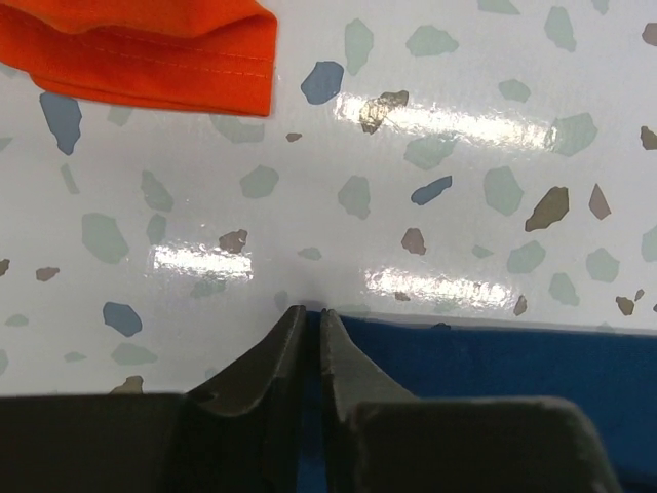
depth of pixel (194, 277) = 14.9 cm
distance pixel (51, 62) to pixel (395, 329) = 14.5 cm
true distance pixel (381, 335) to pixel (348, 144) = 7.3 cm
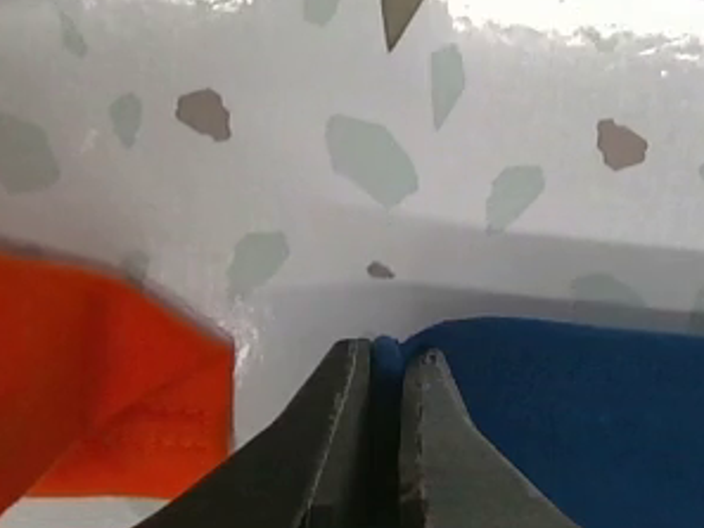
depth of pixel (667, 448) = 18.1 cm
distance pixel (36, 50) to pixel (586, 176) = 10.4 cm
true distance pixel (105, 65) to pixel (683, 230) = 11.4 cm
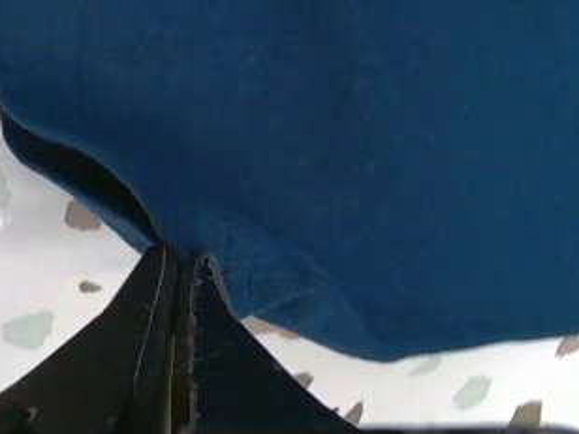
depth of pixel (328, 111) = 21.2 cm
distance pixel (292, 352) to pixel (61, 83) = 10.9 cm
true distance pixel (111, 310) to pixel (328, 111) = 12.0 cm
